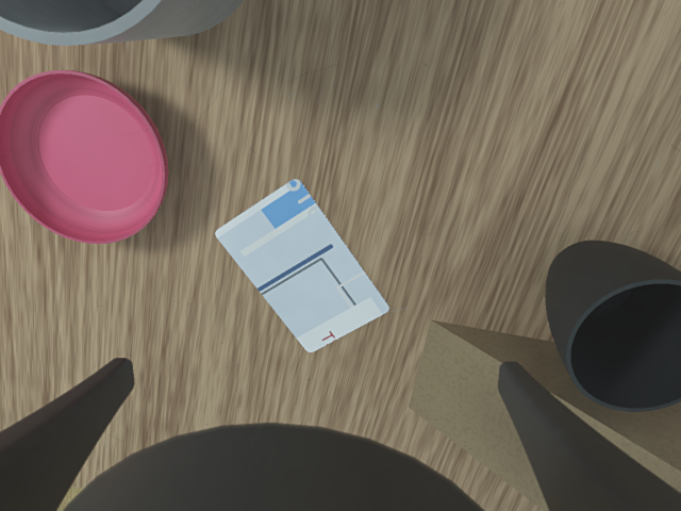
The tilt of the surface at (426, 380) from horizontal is 43 deg.
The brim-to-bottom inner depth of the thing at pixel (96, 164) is 1.5 centimetres.
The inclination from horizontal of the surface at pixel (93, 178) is 0 deg.
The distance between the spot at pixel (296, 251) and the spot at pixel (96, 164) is 10.6 centimetres.
